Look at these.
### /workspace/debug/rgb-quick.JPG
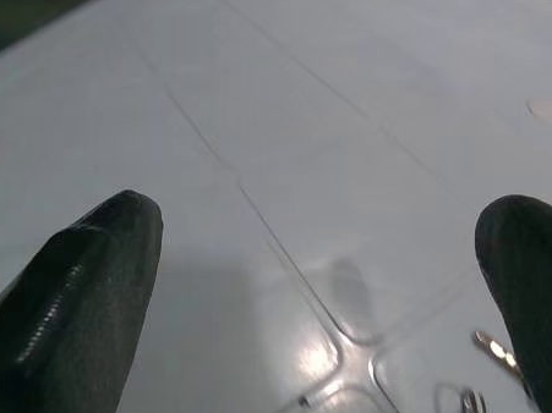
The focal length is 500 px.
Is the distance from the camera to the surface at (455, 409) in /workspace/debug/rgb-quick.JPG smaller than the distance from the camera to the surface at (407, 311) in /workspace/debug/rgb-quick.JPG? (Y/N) Y
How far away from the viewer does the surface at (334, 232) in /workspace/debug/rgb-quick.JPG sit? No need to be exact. Roughly 225 mm.
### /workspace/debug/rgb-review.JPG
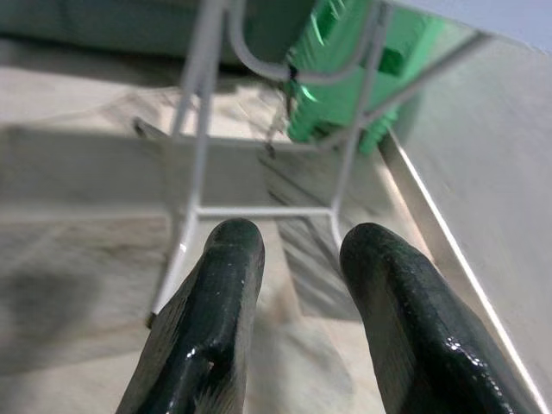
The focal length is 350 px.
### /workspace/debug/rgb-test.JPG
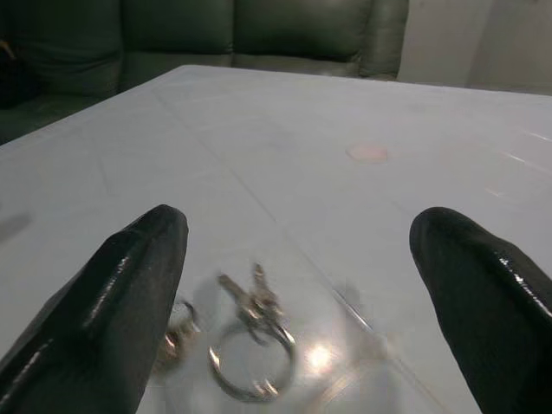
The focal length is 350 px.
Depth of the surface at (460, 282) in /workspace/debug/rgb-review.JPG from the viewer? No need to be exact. Around 1006 mm.
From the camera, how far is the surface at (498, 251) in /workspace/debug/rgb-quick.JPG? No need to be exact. It's roughly 97 mm from the lens.
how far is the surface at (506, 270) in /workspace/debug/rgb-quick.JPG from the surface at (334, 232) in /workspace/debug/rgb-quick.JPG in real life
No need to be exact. It comes to 133 mm.
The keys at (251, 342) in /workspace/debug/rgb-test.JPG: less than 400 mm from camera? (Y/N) Y
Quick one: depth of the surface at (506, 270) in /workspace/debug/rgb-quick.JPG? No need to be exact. 93 mm.
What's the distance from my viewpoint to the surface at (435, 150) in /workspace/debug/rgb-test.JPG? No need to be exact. Roughly 418 mm.
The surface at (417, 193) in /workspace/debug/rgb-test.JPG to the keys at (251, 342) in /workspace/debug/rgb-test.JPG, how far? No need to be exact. Straight line: 219 mm.
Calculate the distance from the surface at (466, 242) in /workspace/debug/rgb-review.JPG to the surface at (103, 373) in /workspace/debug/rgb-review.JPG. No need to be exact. Approximately 984 mm.
